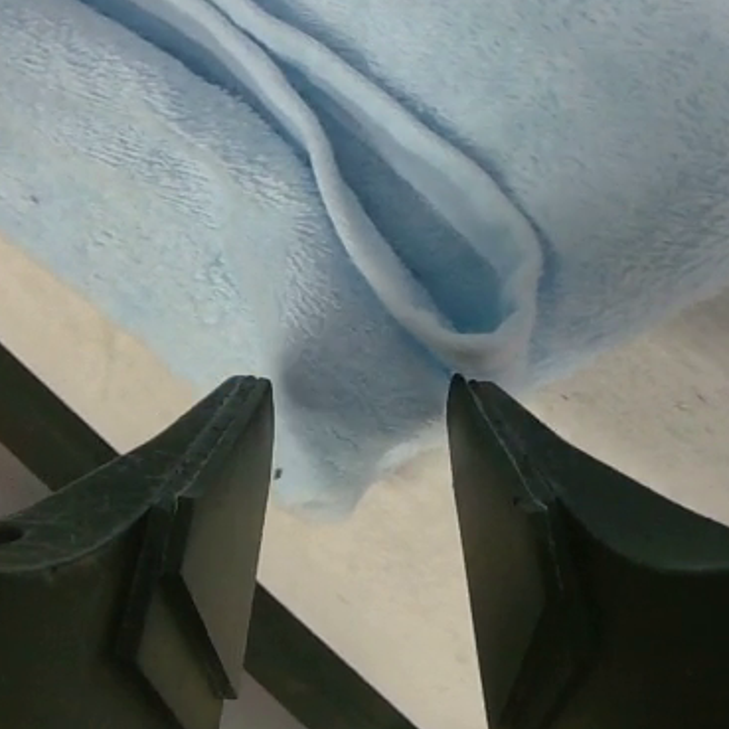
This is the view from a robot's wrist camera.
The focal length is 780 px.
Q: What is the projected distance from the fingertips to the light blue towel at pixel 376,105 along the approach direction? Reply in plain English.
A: For the fingertips to be even with the light blue towel at pixel 376,105, the arm must advance 4.4 cm.
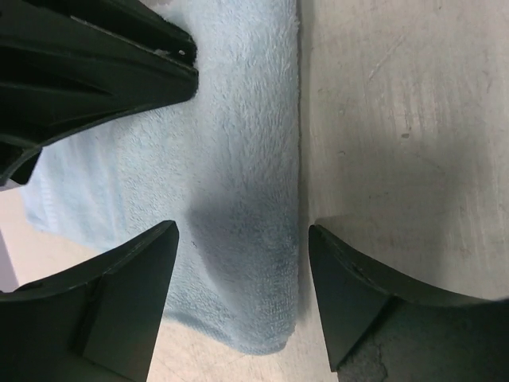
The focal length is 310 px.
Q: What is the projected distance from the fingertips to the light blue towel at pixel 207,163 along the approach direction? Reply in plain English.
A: For the fingertips to be even with the light blue towel at pixel 207,163, the arm must advance 3.1 cm.
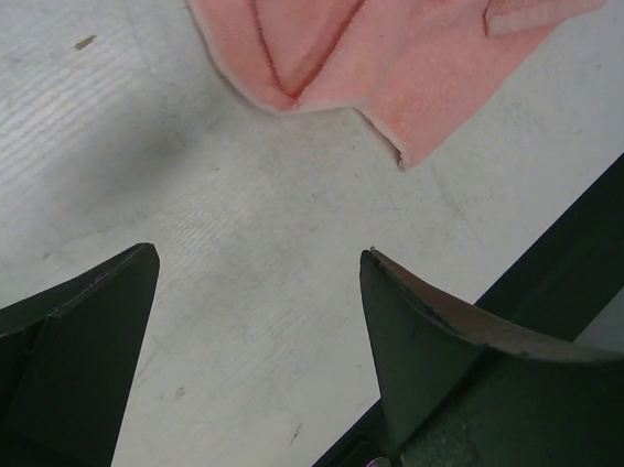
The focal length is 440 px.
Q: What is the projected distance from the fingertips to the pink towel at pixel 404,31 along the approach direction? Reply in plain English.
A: For the fingertips to be even with the pink towel at pixel 404,31, the arm must advance 19.1 cm.
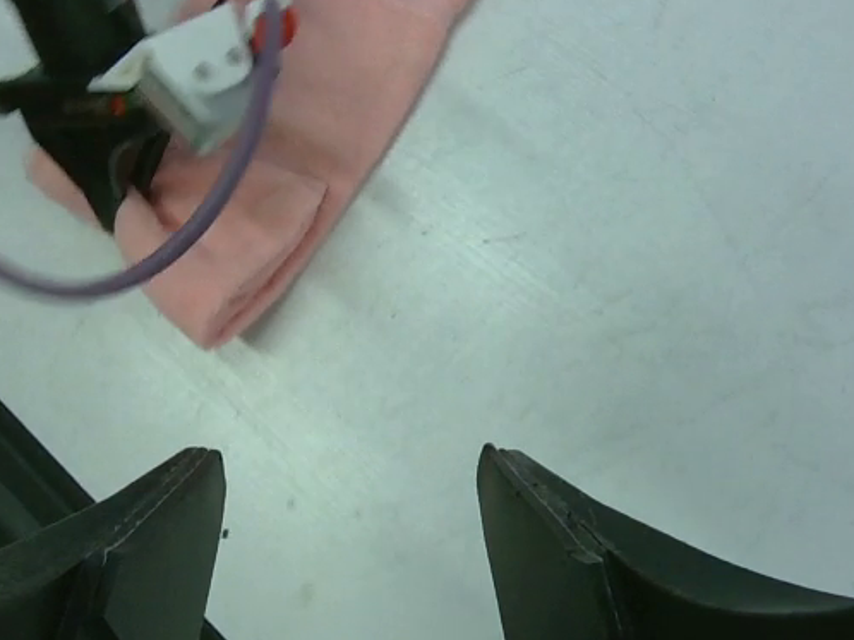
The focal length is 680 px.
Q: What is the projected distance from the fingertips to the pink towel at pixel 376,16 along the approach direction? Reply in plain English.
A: For the fingertips to be even with the pink towel at pixel 376,16, the arm must advance 34.4 cm.
